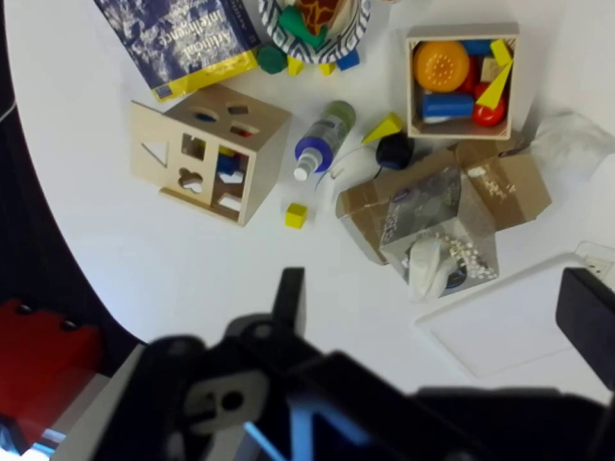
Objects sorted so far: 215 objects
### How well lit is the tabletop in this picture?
The white tabletop is brightly lit, while the area beyond its edge is quite dark.

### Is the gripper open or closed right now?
The gripper looks open, with its dark fingers spread wide apart.

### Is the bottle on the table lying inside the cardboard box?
No, it's outside the box.

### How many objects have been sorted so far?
215 objects

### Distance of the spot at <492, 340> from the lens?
88.6 cm

